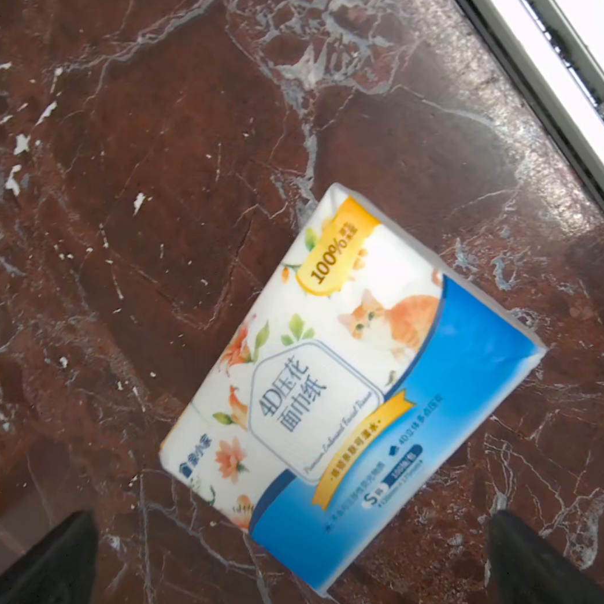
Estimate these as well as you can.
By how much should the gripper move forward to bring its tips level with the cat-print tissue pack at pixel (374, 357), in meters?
0.050 meters ahead.
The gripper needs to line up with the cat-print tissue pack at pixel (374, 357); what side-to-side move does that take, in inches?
That's 1.0 inches right.
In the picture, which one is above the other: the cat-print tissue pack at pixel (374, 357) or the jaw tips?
In the picture, the cat-print tissue pack at pixel (374, 357) is above the jaw tips.
